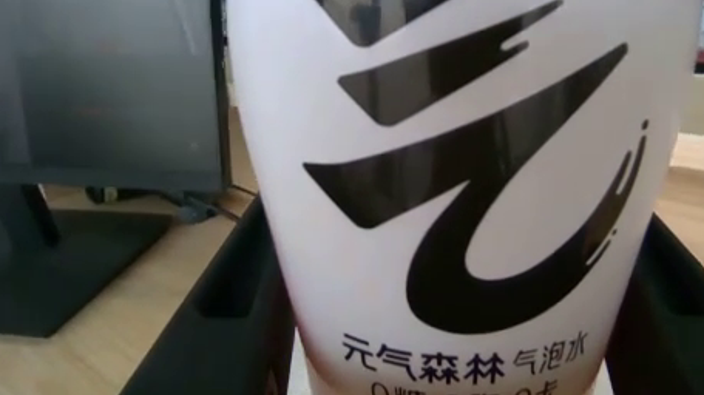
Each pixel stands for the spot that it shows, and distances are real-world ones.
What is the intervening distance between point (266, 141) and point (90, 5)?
0.41 metres

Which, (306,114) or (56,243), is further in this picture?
(56,243)

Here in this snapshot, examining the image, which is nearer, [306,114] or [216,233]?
[306,114]

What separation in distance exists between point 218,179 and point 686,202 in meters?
0.35

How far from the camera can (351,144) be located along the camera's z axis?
61 millimetres

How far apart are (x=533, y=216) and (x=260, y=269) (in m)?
0.05

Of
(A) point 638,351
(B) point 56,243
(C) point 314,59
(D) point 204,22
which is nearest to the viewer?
(C) point 314,59

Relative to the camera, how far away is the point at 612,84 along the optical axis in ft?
0.18

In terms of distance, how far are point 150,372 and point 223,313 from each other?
0.02 m

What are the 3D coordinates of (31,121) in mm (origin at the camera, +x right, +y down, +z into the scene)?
(-259, -63, 439)

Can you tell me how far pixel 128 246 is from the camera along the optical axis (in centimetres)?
52.3

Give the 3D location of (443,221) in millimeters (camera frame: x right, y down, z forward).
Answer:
(12, 3, 63)

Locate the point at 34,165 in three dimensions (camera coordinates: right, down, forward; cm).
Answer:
(-26.1, -2.7, 44.7)

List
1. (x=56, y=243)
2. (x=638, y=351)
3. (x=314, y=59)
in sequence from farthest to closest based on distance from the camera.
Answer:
(x=56, y=243) > (x=638, y=351) > (x=314, y=59)

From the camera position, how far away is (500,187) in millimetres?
60

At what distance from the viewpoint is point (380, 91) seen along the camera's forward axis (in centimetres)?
5.7

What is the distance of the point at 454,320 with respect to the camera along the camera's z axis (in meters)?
0.07

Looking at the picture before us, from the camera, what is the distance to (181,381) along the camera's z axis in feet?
0.24

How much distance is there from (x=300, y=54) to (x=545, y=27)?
27 millimetres

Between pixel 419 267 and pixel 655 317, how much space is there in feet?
0.13

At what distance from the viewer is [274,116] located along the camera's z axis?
6.5 cm

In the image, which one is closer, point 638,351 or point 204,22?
point 638,351

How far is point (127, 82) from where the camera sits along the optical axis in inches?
15.89
